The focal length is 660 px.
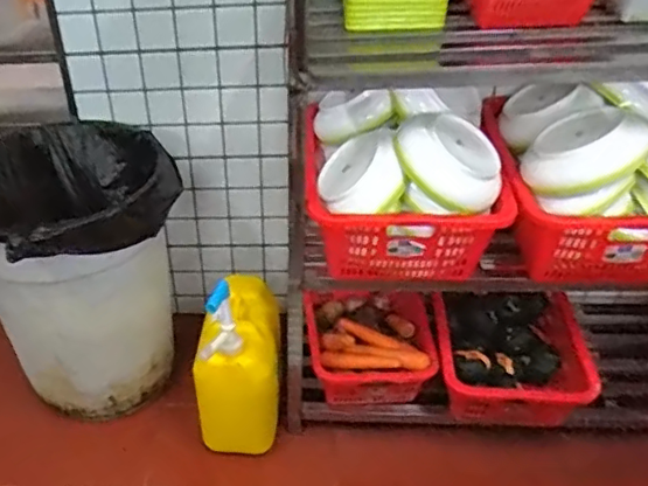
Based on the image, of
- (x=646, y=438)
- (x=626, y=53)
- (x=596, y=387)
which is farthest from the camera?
(x=646, y=438)

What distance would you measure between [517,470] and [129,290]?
1.061m

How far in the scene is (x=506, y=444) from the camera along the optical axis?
1769 mm

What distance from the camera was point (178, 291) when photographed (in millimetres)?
2029

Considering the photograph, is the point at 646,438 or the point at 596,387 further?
the point at 646,438

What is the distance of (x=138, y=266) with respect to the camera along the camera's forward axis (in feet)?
4.991

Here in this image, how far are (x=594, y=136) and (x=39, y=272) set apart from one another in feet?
3.852

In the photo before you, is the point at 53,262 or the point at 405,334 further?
the point at 405,334

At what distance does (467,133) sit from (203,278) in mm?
1003

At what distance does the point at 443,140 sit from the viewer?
1.298m

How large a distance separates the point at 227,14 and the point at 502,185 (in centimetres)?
74.4

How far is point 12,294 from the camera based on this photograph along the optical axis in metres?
1.507

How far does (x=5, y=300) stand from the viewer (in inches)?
60.09

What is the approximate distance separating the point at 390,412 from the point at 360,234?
627 mm

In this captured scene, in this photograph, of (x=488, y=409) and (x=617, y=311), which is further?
(x=617, y=311)

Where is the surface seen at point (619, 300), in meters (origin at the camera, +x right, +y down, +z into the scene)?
(0.820, 0.174, 2.015)

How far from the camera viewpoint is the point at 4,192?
1.458 metres

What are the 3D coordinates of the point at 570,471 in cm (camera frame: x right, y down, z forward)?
(60.2, 57.2, 170.2)

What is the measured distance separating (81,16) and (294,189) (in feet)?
2.058

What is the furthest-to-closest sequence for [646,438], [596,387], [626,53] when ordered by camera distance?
[646,438] → [596,387] → [626,53]

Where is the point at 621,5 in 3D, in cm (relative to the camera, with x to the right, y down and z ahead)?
(51.6, -41.3, 132.9)

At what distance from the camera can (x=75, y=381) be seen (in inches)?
67.31

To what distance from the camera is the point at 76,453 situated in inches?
66.70
